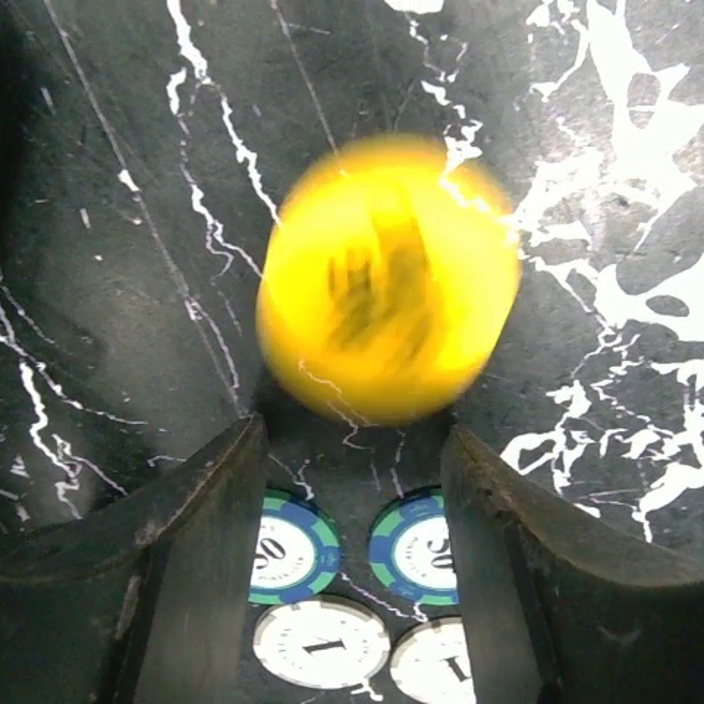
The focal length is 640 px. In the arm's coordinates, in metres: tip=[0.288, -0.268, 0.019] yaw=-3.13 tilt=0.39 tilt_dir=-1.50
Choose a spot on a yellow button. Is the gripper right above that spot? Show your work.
Yellow button: at (390, 270)
Spot straight below the gripper: (349, 430)
Error right in the picture ≈ 0.008 m
Error up in the picture ≈ 0.043 m
Picture right, in the arm's axes = (cos(yaw), sin(yaw)) = (cos(-3.13), sin(-3.13)) = (-1.000, -0.012)
Picture up, in the arm's axes = (-sin(yaw), cos(yaw)) = (0.012, -1.000)
Move = error right × picture right + error up × picture up = 0.008 × (-1.000, -0.012) + 0.043 × (0.012, -1.000) = (-0.007, -0.043) m
Target = tip + move = (0.288, -0.268) + (-0.007, -0.043) = (0.281, -0.311) m
Length of the move = √((-0.007)² + (-0.043)²) = 0.044 m
Lined up (within 0.02 m)? 0.044 ≥ 0.02, so no
